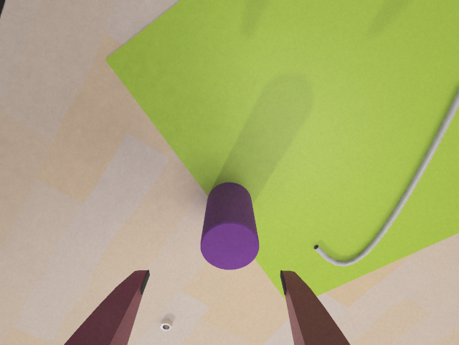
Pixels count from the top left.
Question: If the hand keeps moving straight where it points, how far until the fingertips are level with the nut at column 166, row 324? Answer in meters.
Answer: 0.088 m.

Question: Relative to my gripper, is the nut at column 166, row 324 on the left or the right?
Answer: Left.

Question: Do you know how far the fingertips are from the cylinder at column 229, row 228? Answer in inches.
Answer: 1.3 in.

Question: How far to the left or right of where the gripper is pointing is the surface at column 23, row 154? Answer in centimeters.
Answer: Left: 18.2 cm.

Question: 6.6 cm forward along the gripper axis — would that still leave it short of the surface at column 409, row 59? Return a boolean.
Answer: True

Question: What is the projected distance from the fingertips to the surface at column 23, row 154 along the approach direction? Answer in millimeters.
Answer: 101 mm.

